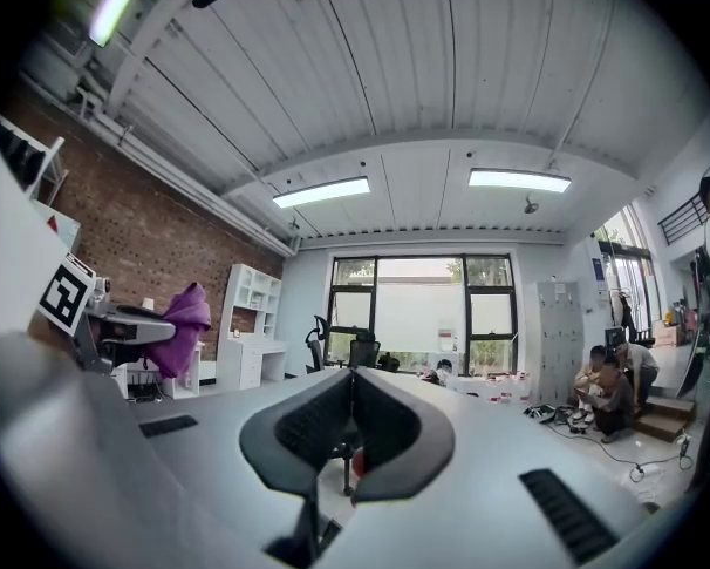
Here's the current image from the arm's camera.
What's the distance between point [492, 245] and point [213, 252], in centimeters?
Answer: Just about 456.3 centimeters.
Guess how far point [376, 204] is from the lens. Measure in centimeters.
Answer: Point [376, 204] sits about 244.9 centimeters away.
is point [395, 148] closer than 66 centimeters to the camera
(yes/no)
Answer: no
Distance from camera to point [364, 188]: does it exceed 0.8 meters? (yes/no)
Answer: yes
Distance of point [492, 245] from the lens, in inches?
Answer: Roughly 102.4 inches.
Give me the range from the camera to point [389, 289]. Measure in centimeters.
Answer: Its depth is about 327.5 centimeters.
